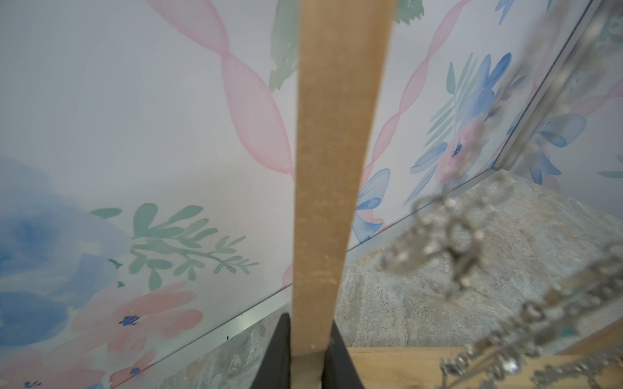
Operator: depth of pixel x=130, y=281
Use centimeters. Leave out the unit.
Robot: 16.2
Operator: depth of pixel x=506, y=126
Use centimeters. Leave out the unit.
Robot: 45.3
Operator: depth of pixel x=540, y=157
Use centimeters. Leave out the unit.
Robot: 49.3
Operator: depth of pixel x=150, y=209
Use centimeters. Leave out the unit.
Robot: 14.5
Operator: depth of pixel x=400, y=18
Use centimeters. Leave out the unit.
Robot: 18.2
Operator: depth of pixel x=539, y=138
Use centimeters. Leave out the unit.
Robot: 48.5
